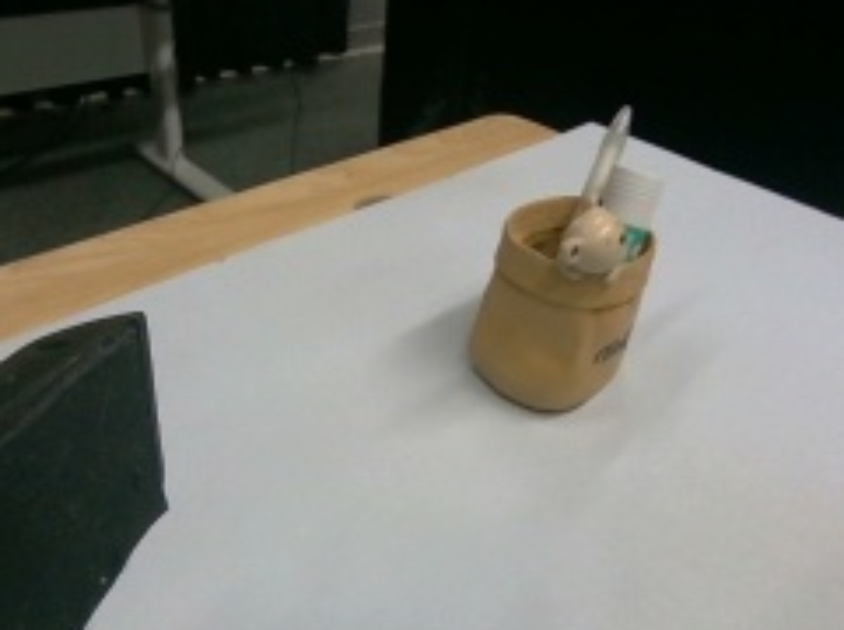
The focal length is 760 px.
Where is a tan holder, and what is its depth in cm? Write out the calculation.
Pixel: (562, 306)
Opposite edges: (493, 282), (632, 329)
Size in the image = sqrt((632 - 493)^2 + (329 - 282)^2) = 147 px
Physical size: about 6.9 cm
Distance from the camera = focal length * physical size / size in the image = 760 * 6.9 / 147 = 35.7 cm
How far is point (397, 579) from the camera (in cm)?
27.9
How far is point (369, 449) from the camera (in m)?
0.33
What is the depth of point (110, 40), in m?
1.66
